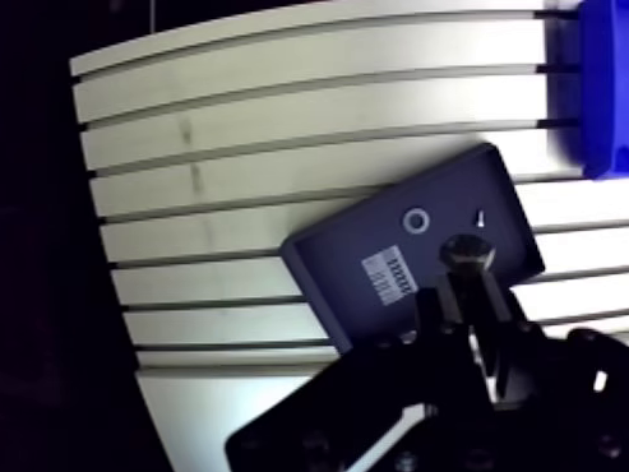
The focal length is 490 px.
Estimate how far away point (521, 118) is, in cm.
41.3
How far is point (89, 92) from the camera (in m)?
0.410
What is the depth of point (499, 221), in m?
0.439
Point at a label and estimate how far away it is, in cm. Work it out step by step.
Location: (387, 273)
Edges: (377, 252), (401, 298)
Span in the image = sqrt((401 - 377)**2 + (298 - 252)**2) = 52 px
True span ~ 5.1 cm
Distance from the camera = focal length * true span / span in the image = 490 * 5.1 / 52 = 48.1 cm
